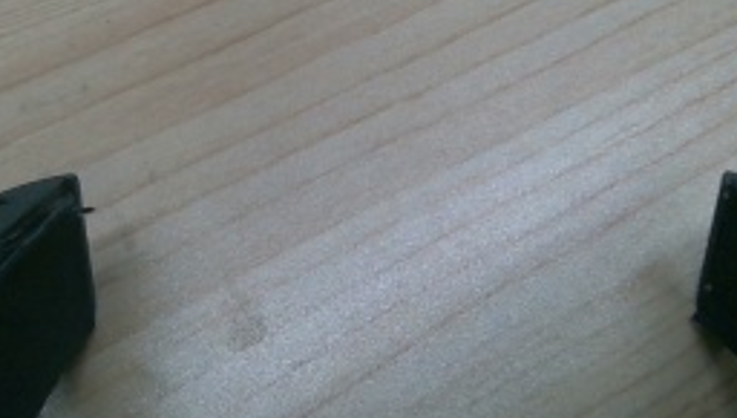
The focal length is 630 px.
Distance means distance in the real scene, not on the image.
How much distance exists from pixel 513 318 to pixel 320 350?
0.036 metres

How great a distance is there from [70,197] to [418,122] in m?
0.072

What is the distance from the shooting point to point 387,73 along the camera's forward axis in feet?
0.433

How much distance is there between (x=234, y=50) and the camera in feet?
0.426

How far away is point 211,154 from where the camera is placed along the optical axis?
123 mm

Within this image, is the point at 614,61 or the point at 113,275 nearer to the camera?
the point at 113,275

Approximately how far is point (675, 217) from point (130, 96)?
0.113 metres

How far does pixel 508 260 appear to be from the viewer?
12.2 centimetres

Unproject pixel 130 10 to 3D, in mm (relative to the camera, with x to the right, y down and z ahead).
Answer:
(-52, -44, 130)

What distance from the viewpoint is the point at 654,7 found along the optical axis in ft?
0.471

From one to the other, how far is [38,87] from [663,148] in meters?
0.130

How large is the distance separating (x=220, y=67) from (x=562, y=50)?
75mm

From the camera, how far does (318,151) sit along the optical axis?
12.5 centimetres

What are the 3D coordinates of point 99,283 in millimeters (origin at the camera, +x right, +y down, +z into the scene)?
(-50, 14, 114)

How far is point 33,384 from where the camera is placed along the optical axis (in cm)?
7.6

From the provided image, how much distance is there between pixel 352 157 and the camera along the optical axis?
125 millimetres

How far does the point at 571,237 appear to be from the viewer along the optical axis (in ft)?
0.410

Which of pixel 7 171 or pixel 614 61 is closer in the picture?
pixel 7 171

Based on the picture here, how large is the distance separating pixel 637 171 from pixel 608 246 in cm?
1.8

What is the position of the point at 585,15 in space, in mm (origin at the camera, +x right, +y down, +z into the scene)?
(49, -44, 141)

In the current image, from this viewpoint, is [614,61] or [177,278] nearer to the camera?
[177,278]
